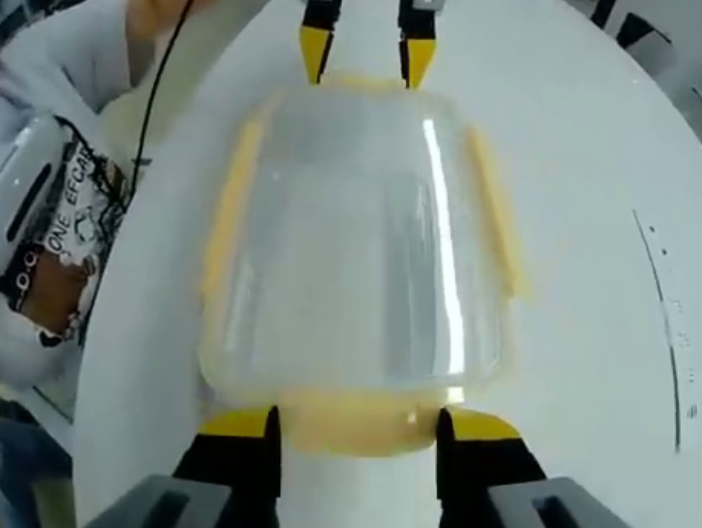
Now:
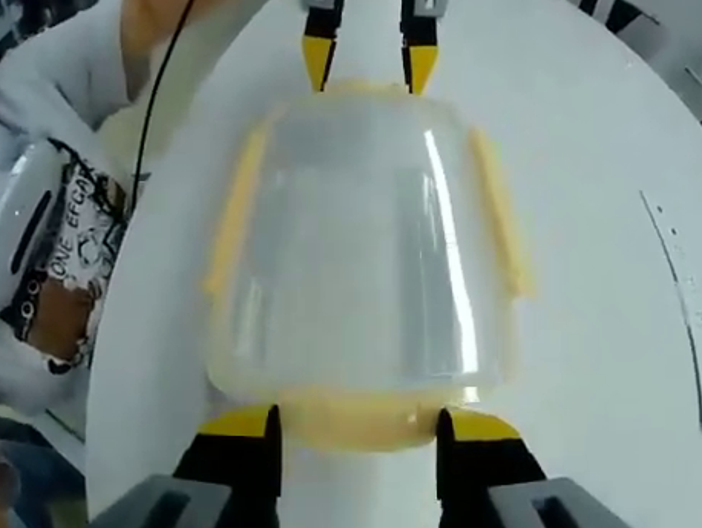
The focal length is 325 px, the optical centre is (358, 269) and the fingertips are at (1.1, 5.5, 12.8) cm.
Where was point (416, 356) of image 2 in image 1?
[403, 357]
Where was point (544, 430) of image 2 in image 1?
[540, 432]
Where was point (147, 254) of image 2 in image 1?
[143, 241]
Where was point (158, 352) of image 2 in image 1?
[150, 341]
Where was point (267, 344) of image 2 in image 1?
[257, 339]
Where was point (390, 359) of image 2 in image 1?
[378, 359]
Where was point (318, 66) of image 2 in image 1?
[314, 58]
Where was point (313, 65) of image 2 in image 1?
[310, 56]
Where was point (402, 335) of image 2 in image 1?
[384, 334]
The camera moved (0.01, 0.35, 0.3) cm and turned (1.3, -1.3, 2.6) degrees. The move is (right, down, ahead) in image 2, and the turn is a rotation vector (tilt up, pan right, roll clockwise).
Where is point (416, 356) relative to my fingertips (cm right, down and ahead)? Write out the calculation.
Same point in image 1: (403, 357)
Lens distortion: small
With the camera's turn undone = (403, 357) rotated by (-1.3, 1.3, -2.6) degrees = (415, 363)
Disparity in y = 363 - 356 = 7 px, too small to triangulate
Depth by eye: about 19.8 cm
Right of the camera: about 3.6 cm
Down from the camera: about 5.5 cm
Offset = (right, down, depth) - fingertips = (3.6, 5.5, 19.8) - (1.1, 5.5, 12.8) = (2.5, 0.0, 7.0) cm
Between the fingers? no
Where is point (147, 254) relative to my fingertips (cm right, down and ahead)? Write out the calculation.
Same point in image 1: (143, 241)
Lens distortion: too large to triangulate
Depth by eye: about 24.1 cm
Right of the camera: about -18.5 cm
Down from the camera: about -1.4 cm
Offset = (right, down, depth) - fingertips = (-18.5, -1.4, 24.1) - (1.1, 5.5, 12.8) = (-19.6, -6.9, 11.3) cm
Between the fingers? no
